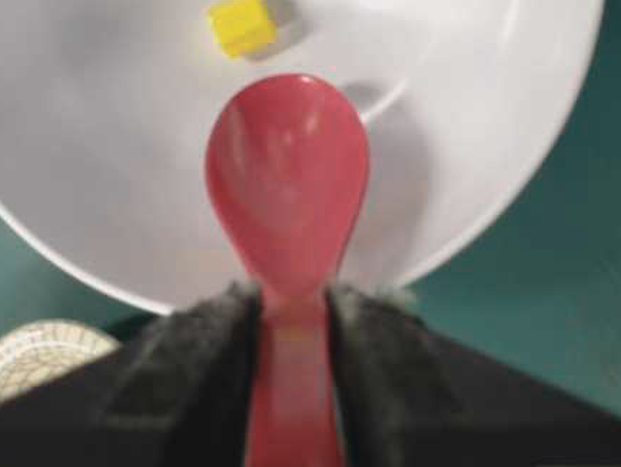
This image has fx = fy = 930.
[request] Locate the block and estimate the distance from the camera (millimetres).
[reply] column 241, row 22, 229 mm
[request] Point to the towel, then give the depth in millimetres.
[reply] no towel in this image
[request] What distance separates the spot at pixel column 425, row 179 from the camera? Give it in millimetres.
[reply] 219 mm
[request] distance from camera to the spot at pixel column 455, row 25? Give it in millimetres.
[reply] 226 mm
